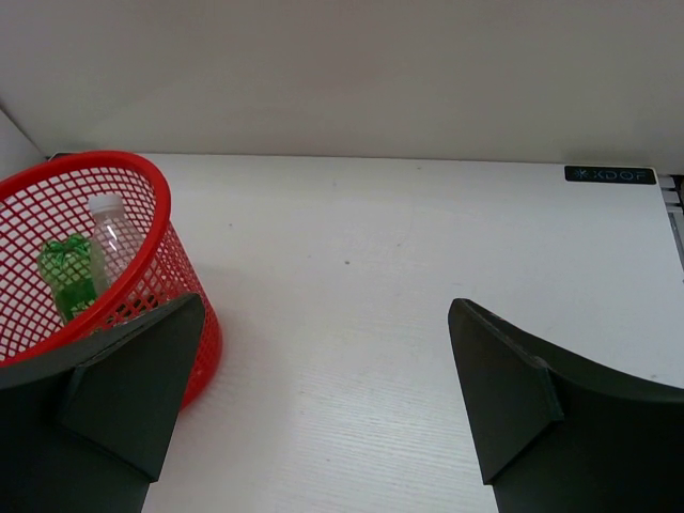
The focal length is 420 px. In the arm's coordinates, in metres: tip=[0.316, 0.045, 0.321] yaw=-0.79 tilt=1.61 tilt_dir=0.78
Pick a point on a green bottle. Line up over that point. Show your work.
Green bottle: at (62, 261)
Going straight down, the gripper lands at: (396, 502)
Error right in the image ≈ -0.308 m
Error up in the image ≈ 0.189 m
Image right, in the arm's axes = (cos(yaw), sin(yaw)) = (cos(-0.79), sin(-0.79)) = (0.704, -0.710)
Image up, in the arm's axes = (-sin(yaw), cos(yaw)) = (0.710, 0.704)
Move = error right · image right + error up · image up = -0.308 · (0.704, -0.710) + 0.189 · (0.710, 0.704) = (-0.083, 0.352) m
New position = tip + move = (0.316, 0.045) + (-0.083, 0.352) = (0.233, 0.397) m
Length of the move = √((-0.083)² + 0.352²) = 0.362 m
Lined up to begin with (within 0.02 m)? 0.362 ≥ 0.02, so no
